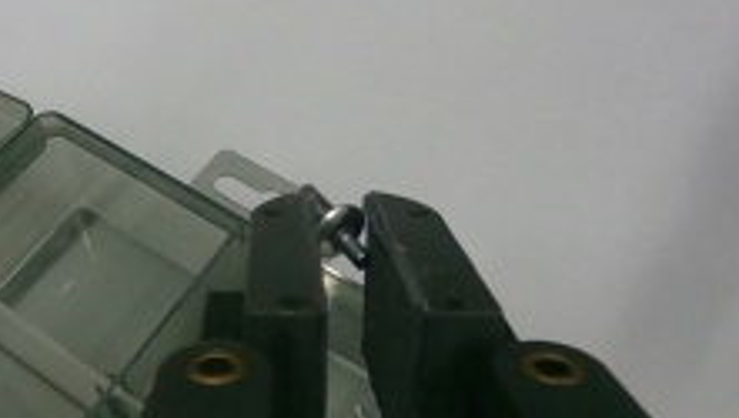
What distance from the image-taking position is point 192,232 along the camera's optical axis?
0.182 meters

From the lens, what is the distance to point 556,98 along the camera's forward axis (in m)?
0.259

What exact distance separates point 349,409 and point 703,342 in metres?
0.101

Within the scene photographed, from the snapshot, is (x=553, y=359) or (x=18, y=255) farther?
(x=18, y=255)

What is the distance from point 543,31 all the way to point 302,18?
8.9 cm

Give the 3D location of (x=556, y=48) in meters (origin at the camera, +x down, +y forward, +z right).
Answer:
(-0.058, 0.273, 0.067)

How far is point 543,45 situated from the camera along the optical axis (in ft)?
0.895

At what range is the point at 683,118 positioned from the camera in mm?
258

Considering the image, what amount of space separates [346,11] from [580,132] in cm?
9.5

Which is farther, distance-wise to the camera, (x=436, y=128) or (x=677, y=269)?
(x=436, y=128)

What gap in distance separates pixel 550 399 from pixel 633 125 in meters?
0.205

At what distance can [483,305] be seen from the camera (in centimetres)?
8.2

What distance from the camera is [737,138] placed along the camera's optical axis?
0.840ft

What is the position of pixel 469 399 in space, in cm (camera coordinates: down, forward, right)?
(2.0, 7.9, 1.0)

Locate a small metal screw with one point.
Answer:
[342,225]

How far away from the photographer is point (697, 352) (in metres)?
0.211

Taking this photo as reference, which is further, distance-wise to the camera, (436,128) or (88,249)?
(436,128)

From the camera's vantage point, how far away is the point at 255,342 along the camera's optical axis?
0.078m
